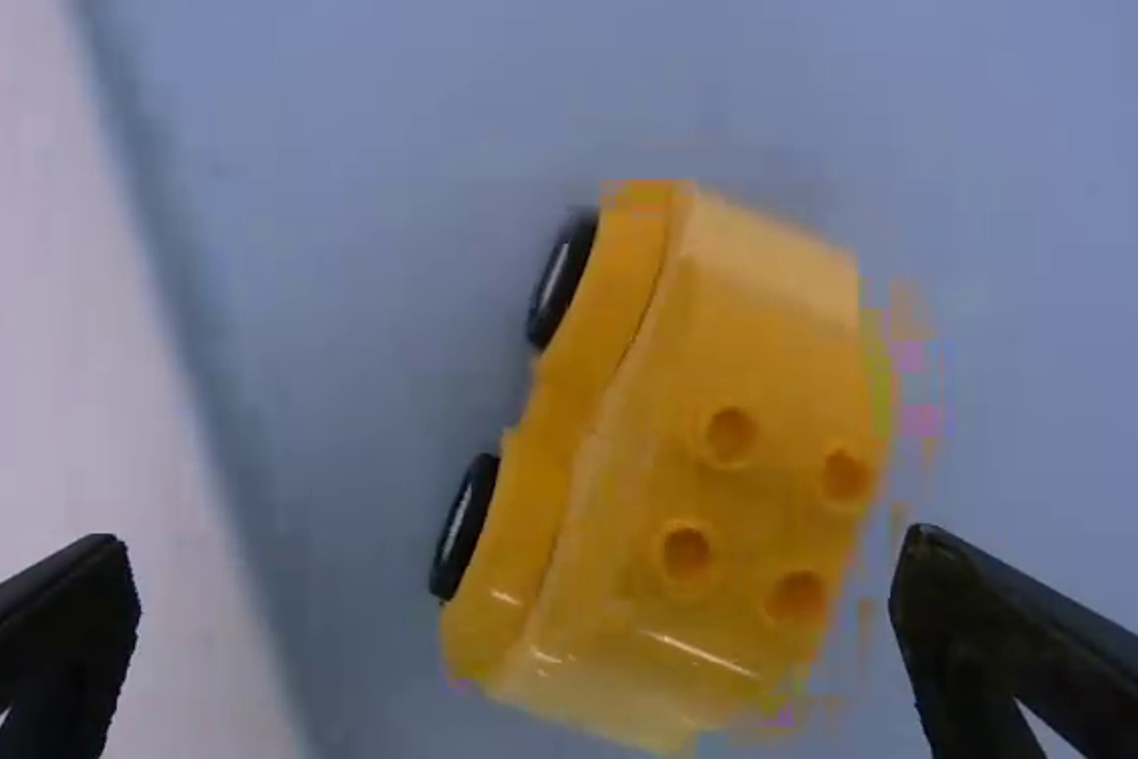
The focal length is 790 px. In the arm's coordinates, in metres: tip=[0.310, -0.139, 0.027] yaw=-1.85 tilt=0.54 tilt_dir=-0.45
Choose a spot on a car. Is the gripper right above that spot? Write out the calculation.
Car: at (639, 568)
Where the gripper would land: (484, 489)
Offset right in the image ≈ 0.017 m
Offset up in the image ≈ -0.001 m
Image right, in the arm's axes = (cos(yaw), sin(yaw)) = (cos(-1.85), sin(-1.85)) = (-0.276, -0.961)
Image up, in the arm's axes = (-sin(yaw), cos(yaw)) = (0.961, -0.276)
Move = offset right · image right + offset up · image up = 0.017 · (-0.276, -0.961) + (-0.001) · (0.961, -0.276) = (-0.006, -0.016) m
Goal = tip + move = (0.310, -0.139) + (-0.006, -0.016) = (0.304, -0.155) m
Distance to move = √((-0.006)² + (-0.016)²) = 0.017 m
Lined up (within 0.02 m)? 0.017 < 0.02, so yes
